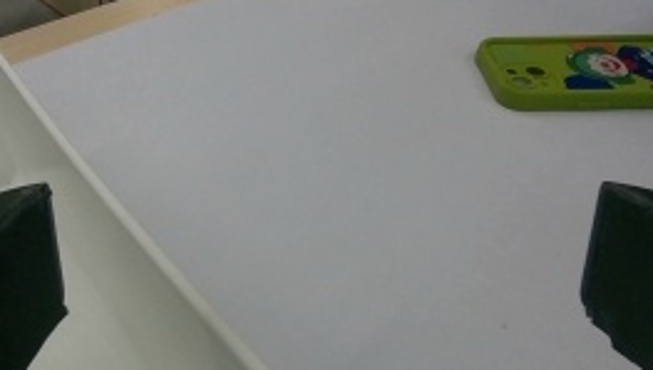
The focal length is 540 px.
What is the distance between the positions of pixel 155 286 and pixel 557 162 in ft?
0.81

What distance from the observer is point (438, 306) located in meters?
0.23

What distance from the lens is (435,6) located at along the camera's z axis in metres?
0.47

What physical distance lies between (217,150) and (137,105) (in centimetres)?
7.3

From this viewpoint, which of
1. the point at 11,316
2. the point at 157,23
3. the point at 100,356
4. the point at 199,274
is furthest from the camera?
the point at 157,23

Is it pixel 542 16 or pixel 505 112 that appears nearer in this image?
pixel 505 112

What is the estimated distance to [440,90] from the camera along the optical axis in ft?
1.19

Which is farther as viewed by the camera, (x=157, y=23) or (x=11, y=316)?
(x=157, y=23)

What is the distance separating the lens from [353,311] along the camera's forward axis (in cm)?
22.7

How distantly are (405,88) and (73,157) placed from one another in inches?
10.10

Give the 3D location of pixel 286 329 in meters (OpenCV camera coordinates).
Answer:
(-0.016, 0.058, 0.218)

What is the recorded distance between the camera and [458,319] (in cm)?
22.9

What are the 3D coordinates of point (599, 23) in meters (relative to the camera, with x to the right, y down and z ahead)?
(0.218, -0.130, 0.446)

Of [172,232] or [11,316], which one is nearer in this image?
[11,316]

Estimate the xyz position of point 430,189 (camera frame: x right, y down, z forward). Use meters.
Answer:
(0.054, 0.002, 0.288)

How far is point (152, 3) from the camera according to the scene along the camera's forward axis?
1.638ft

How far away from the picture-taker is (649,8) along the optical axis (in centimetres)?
47.3

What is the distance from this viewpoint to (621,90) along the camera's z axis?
1.150ft

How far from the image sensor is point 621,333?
0.287ft

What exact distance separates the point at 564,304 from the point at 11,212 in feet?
0.73

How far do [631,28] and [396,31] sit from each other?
18.8 cm

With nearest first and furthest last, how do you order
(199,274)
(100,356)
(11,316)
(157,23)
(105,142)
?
(11,316) → (100,356) → (199,274) → (105,142) → (157,23)

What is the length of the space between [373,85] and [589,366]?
0.697 ft
